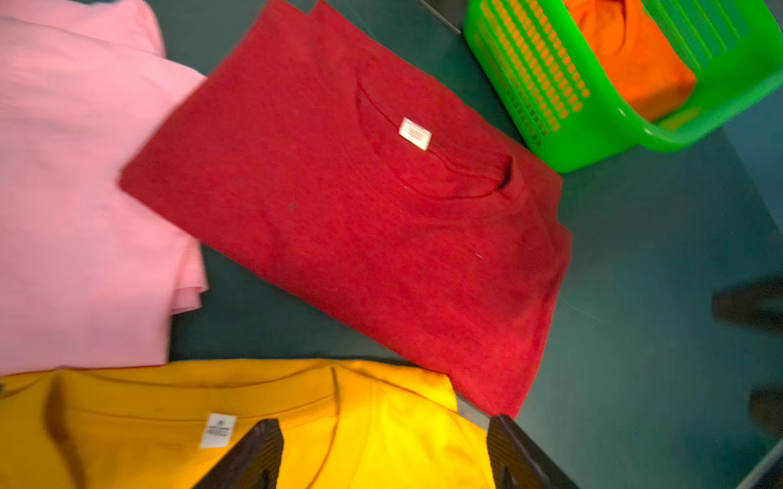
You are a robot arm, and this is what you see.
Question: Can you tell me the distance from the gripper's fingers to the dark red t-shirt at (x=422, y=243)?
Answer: The Euclidean distance from the gripper fingertips to the dark red t-shirt at (x=422, y=243) is 0.131 m.

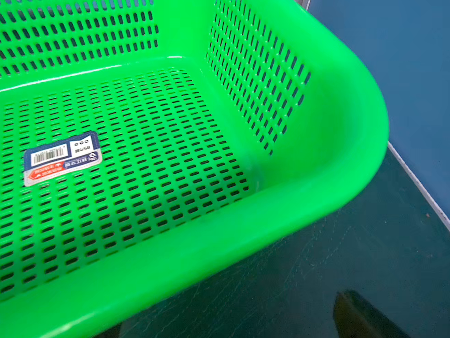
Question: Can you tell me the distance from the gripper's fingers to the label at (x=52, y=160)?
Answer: The Euclidean distance from the gripper fingertips to the label at (x=52, y=160) is 0.185 m.

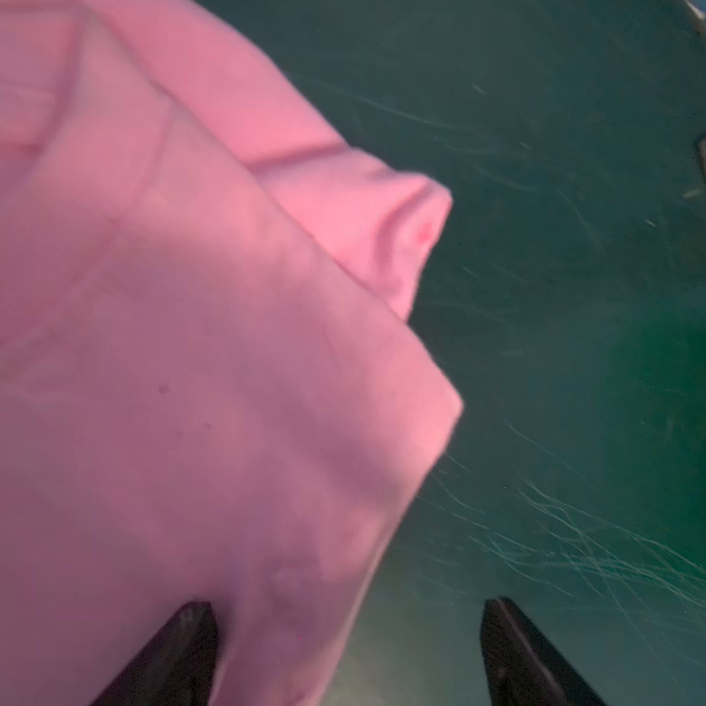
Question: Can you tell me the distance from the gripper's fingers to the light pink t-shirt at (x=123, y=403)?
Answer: The Euclidean distance from the gripper fingertips to the light pink t-shirt at (x=123, y=403) is 0.067 m.

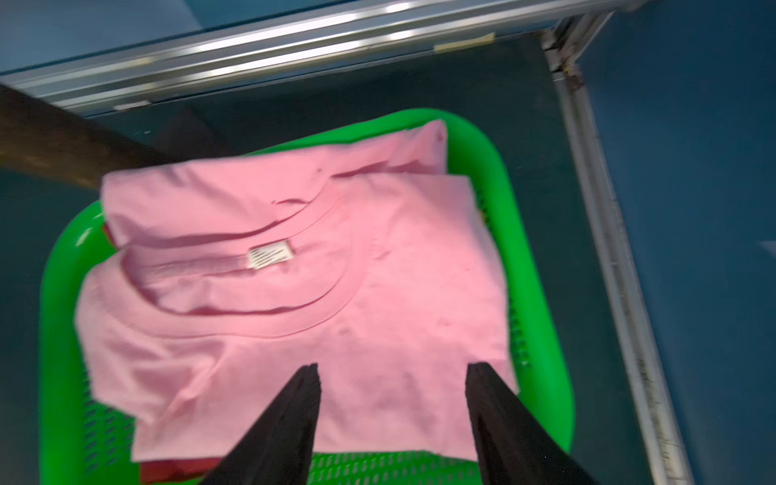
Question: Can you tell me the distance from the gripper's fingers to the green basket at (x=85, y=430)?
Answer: The Euclidean distance from the gripper fingertips to the green basket at (x=85, y=430) is 0.283 m.

